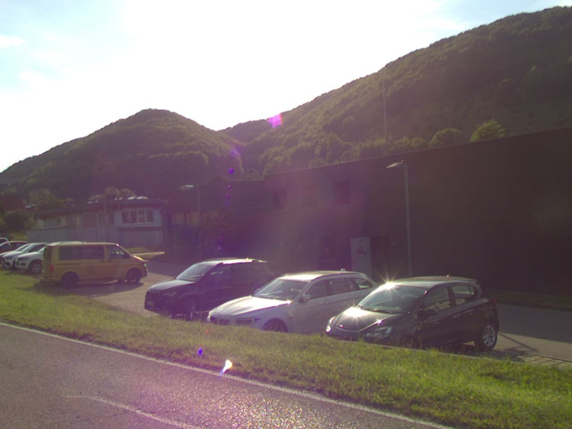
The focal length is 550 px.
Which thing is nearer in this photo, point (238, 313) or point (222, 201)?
point (238, 313)

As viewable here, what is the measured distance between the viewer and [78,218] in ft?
231

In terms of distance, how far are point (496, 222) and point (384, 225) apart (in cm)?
548

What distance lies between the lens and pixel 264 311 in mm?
11888

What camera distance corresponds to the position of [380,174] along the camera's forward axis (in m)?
26.6

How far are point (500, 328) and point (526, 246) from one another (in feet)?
34.0

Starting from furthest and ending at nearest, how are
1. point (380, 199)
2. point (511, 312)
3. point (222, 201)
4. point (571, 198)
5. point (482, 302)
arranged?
1. point (222, 201)
2. point (380, 199)
3. point (571, 198)
4. point (511, 312)
5. point (482, 302)

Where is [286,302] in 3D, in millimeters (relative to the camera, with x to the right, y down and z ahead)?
(-13, 1927, 12595)

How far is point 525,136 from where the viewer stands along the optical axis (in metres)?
21.1

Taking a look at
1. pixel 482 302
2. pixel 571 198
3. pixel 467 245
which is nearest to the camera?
pixel 482 302

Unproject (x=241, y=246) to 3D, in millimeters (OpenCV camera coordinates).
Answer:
(-2780, 1903, 33399)

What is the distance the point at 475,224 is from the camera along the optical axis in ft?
74.7

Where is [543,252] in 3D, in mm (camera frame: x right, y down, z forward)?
(8999, 1301, 20844)

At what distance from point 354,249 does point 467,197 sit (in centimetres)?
577

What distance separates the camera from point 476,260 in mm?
22874

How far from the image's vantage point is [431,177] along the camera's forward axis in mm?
24235

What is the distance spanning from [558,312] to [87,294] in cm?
1694

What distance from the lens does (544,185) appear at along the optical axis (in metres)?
20.7

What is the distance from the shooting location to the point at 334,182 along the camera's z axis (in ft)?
94.8

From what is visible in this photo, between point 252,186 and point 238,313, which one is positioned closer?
point 238,313

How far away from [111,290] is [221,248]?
11.0 meters

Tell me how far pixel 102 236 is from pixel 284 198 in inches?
1337

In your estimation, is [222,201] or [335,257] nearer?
[335,257]
